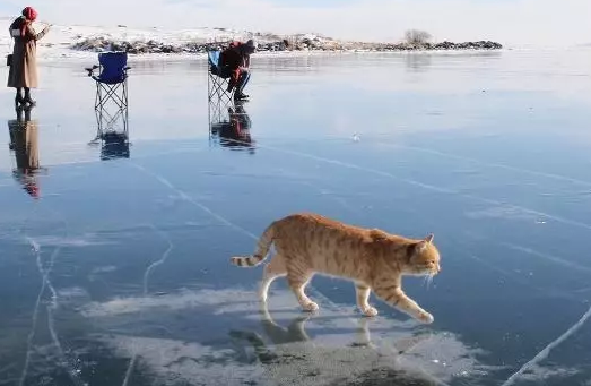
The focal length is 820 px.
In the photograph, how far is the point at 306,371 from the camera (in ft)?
11.2

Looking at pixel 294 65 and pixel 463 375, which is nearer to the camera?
pixel 463 375

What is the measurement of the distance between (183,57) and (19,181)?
33.5 m

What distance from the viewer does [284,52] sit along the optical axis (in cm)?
4876

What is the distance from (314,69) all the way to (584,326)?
25.3 m

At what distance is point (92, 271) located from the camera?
482cm

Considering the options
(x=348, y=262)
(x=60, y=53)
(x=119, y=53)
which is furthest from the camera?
(x=60, y=53)

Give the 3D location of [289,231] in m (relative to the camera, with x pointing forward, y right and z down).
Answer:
(4.22, -0.03, 0.20)

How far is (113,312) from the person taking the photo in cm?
410

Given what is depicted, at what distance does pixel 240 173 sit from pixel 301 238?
12.8 feet

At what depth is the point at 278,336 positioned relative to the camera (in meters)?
3.84

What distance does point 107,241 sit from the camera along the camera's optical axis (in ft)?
17.9

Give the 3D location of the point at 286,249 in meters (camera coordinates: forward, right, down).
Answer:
(4.23, -0.05, 0.29)

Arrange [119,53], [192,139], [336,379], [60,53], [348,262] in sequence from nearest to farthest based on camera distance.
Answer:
[336,379], [348,262], [192,139], [119,53], [60,53]

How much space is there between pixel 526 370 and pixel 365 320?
893mm

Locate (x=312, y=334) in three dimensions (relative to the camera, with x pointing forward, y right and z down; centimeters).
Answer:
(386, 8, 67)

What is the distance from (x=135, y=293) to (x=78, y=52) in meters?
38.9

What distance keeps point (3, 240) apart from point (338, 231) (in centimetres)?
256

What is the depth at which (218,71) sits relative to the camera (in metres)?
15.0

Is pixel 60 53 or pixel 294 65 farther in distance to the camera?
pixel 60 53

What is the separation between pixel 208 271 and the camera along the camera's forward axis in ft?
15.8

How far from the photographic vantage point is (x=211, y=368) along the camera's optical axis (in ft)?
11.2

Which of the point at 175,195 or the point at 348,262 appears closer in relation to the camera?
the point at 348,262
